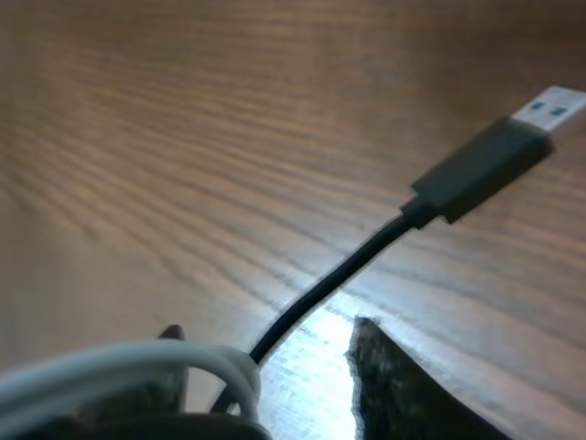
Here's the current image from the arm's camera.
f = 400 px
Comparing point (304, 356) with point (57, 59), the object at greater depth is point (57, 59).
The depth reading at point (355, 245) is 20.1 centimetres.
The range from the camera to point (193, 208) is 24.1 centimetres.
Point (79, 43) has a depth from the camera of 26.2 centimetres.
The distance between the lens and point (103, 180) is 27.2 centimetres.
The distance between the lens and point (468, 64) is 17.0 centimetres.
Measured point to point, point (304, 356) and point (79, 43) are 25.5 centimetres apart.
